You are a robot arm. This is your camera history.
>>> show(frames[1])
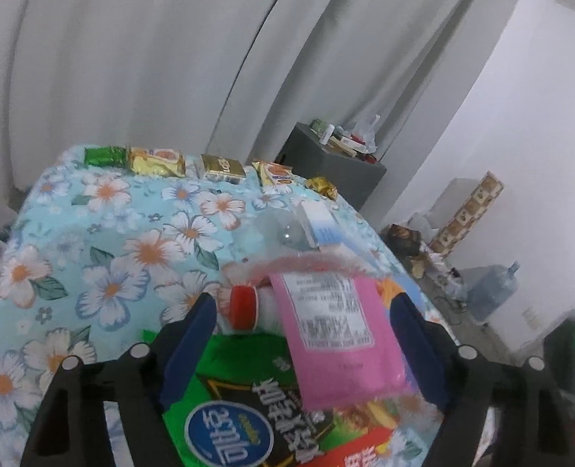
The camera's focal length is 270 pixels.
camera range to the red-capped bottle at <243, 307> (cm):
23.1
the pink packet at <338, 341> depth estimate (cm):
16.8
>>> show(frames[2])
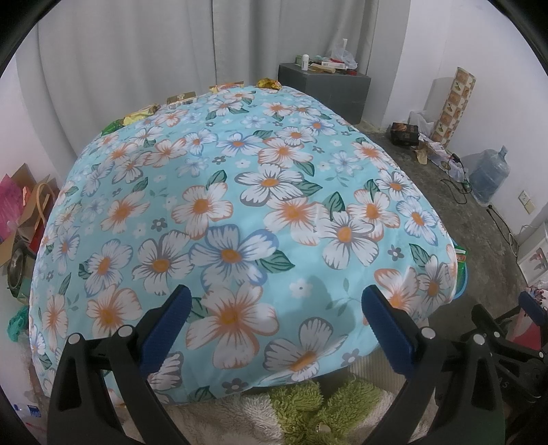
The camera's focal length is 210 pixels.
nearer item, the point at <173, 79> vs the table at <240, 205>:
table at <240, 205>
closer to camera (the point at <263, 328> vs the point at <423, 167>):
point at <263, 328>
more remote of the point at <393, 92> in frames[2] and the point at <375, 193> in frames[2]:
point at <393, 92> in frames[2]
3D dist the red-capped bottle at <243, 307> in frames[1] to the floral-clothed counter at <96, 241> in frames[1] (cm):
17.2
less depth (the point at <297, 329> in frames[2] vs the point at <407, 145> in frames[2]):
point at <297, 329> in frames[2]
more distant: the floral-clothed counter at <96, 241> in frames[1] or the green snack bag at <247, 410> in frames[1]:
floral-clothed counter
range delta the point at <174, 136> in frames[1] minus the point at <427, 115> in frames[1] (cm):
-37.0
